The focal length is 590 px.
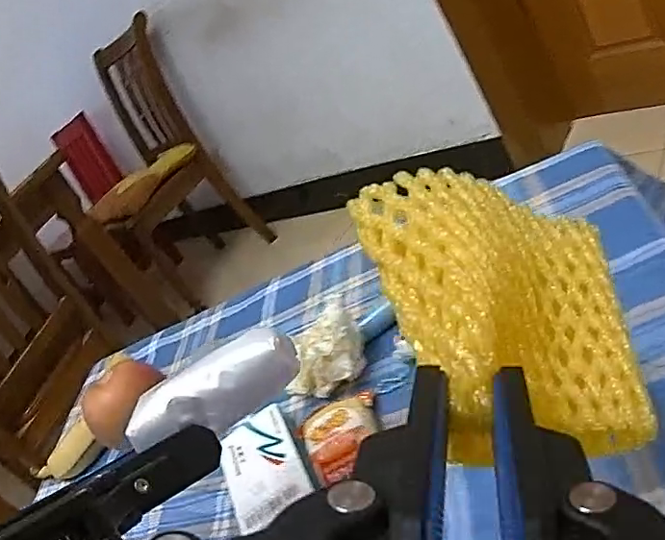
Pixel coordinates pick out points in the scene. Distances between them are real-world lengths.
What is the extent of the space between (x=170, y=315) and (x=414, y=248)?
1512 mm

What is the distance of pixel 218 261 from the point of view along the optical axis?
226.4 centimetres

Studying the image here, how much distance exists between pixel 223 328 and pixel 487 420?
414 millimetres

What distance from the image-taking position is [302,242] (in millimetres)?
1981

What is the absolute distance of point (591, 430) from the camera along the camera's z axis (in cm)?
12.7

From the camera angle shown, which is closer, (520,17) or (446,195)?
(446,195)

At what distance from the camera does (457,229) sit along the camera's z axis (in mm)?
157

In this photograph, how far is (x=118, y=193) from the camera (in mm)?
1963

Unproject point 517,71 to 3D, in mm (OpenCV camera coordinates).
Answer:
(452, -502, 1375)

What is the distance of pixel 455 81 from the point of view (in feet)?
4.698

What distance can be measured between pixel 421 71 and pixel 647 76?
61.2 cm

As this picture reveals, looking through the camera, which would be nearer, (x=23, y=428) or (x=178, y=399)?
(x=178, y=399)

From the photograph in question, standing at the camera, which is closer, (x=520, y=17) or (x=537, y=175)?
(x=537, y=175)

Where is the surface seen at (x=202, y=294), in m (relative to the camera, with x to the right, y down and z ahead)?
(-0.477, 0.091, 2.123)

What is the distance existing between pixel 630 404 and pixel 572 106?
1616 millimetres

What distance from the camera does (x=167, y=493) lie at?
0.594 feet

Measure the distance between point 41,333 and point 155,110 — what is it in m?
1.048

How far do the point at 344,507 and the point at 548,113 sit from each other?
5.151ft

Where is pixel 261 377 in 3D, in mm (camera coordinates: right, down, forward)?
(-26, 37, 206)

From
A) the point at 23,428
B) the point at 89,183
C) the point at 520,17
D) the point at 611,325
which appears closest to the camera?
the point at 611,325

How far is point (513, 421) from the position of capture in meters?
0.096

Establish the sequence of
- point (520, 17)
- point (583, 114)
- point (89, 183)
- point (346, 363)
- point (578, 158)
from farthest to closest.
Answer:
point (89, 183), point (583, 114), point (520, 17), point (578, 158), point (346, 363)

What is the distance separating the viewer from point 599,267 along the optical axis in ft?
0.514
